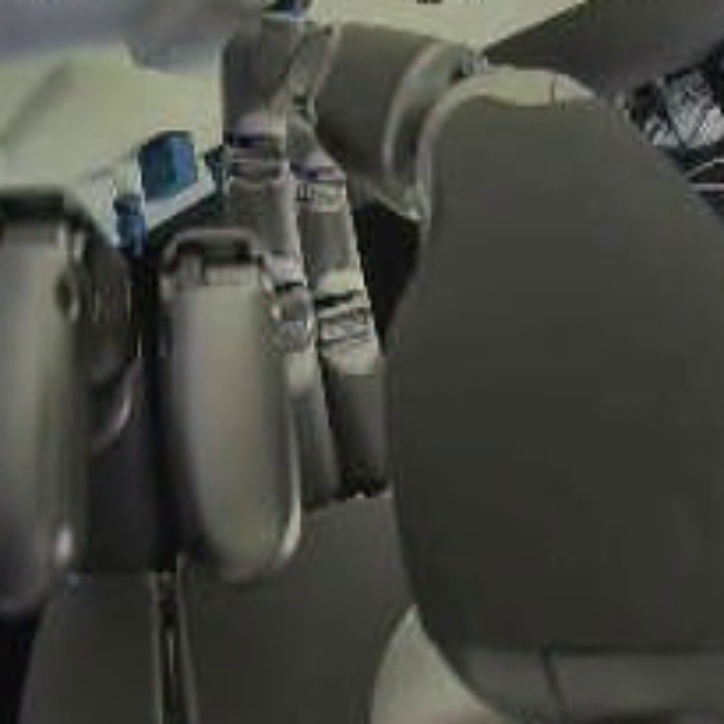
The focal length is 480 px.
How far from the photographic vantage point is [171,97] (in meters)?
0.144

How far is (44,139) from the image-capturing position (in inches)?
5.43

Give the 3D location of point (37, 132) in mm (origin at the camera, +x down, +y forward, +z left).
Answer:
(-54, 132, 112)

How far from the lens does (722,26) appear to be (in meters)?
0.319

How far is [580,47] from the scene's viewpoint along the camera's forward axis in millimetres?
269

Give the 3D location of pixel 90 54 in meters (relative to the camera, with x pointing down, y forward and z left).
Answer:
(-0.062, 0.107, 0.078)

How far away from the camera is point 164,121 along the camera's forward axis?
15.9 centimetres

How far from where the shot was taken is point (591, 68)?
1.112 feet

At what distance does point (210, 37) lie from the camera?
117 mm

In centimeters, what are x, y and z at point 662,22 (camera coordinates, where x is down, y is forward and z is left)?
(-19.5, 26.4, -22.6)

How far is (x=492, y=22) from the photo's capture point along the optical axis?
0.597 feet

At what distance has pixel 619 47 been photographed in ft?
0.975
